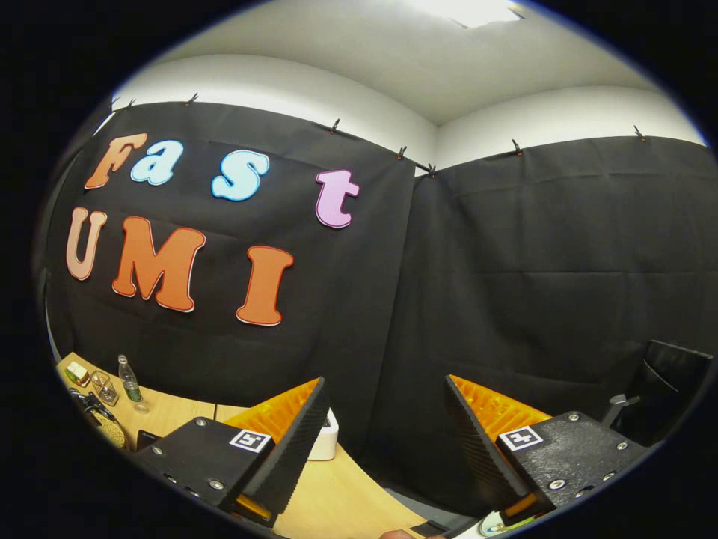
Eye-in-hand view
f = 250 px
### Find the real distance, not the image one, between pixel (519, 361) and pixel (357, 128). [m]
Approximately 2.028m.

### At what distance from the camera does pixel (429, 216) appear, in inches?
Maybe 38.1in.

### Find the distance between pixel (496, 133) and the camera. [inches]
Estimated at 51.2in.

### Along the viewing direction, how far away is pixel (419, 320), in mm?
890mm from the camera.

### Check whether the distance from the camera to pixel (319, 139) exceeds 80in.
nope

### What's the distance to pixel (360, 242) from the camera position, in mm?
Roughly 932mm.

